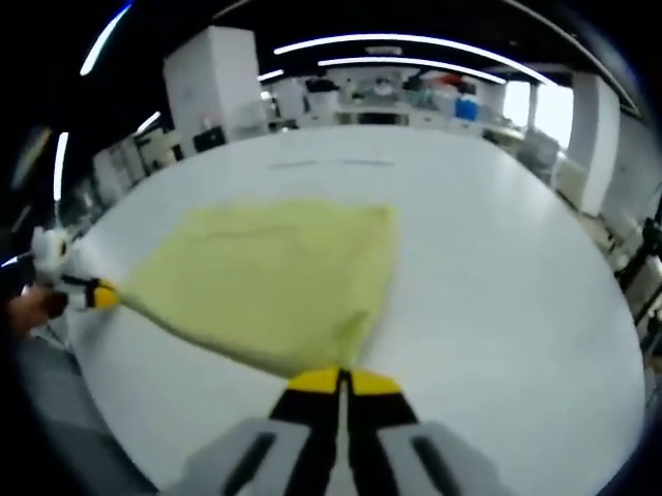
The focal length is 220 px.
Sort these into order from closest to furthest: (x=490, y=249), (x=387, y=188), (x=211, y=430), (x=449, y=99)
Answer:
(x=211, y=430), (x=490, y=249), (x=387, y=188), (x=449, y=99)

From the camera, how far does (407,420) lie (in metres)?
0.064

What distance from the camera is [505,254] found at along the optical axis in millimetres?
191

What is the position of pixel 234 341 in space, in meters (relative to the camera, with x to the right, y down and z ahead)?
(-0.080, 0.056, 0.147)

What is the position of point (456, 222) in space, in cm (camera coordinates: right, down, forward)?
(14.6, -5.7, 23.8)

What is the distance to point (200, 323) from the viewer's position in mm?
159

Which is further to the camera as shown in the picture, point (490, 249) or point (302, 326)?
point (490, 249)

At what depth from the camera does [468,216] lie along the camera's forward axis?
0.246 m

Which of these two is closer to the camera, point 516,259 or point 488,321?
point 488,321

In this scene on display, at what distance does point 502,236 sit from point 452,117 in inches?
89.71

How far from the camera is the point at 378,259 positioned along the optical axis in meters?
0.194

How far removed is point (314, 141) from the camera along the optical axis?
2.119 feet

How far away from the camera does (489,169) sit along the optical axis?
1.276 ft

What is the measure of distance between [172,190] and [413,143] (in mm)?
782

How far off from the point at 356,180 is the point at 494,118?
203.16 inches

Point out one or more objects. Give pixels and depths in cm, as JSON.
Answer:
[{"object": "garment", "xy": [270, 270], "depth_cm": 19.7}]

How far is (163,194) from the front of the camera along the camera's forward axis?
52.3cm

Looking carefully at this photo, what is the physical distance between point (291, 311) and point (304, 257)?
0.061 m
